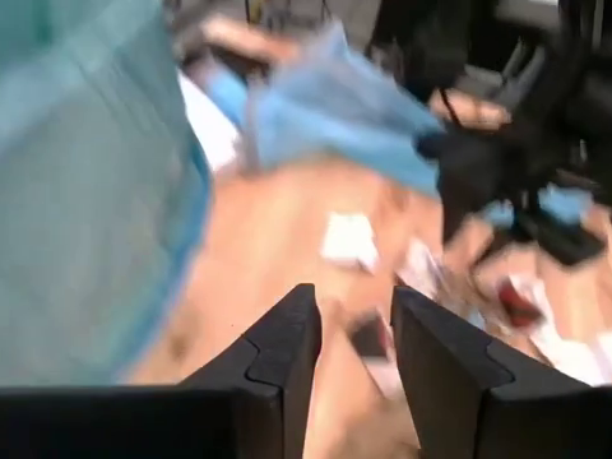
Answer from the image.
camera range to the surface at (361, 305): 45.9 centimetres.
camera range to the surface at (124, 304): 24.3 centimetres.
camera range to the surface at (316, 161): 60.1 centimetres.
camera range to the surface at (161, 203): 26.7 centimetres.
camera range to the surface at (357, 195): 56.7 centimetres.
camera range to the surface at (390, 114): 62.5 centimetres.
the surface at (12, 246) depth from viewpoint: 17.8 centimetres.
